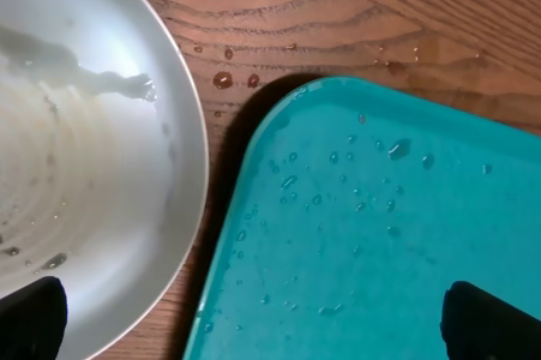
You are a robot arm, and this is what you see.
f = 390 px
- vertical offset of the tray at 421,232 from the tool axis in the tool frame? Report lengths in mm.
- 78 mm down
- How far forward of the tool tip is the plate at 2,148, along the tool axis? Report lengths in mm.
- 65 mm
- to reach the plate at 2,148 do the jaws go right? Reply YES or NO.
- NO
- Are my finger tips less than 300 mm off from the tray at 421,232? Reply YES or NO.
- YES
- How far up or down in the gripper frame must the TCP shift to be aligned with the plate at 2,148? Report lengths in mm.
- 11 mm up
